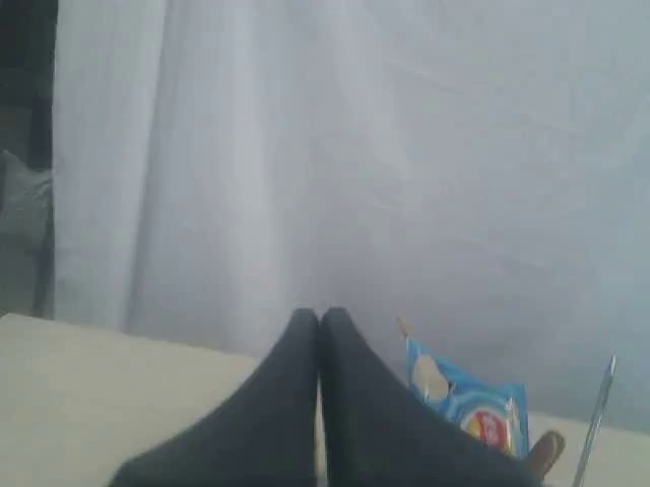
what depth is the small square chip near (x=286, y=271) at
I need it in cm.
I can't spot any small square chip.
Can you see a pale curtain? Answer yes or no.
Yes.
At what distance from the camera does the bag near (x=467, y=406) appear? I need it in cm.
Its depth is about 37.1 cm.
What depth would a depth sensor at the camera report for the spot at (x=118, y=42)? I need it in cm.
It's 77.9 cm away.
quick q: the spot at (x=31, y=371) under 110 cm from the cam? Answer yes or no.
Yes.
